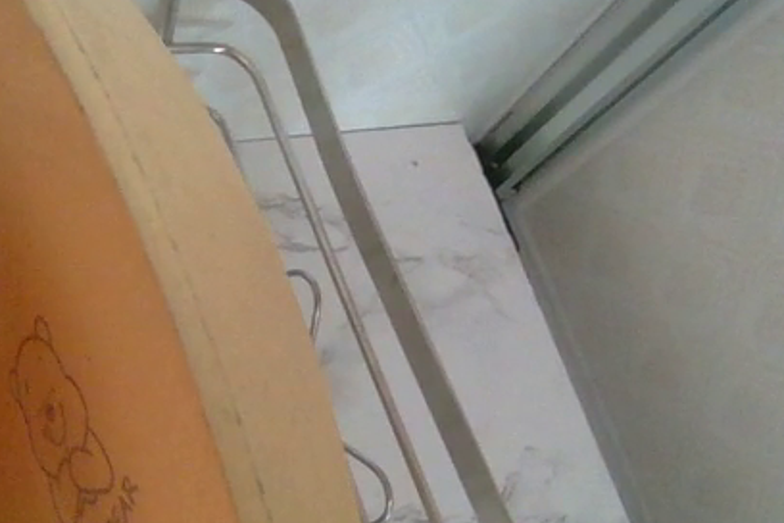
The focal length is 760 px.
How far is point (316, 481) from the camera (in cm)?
6.4
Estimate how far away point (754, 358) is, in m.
0.35
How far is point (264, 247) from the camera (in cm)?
6.9
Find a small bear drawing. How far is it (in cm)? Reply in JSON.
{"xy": [73, 462], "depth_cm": 13.0}
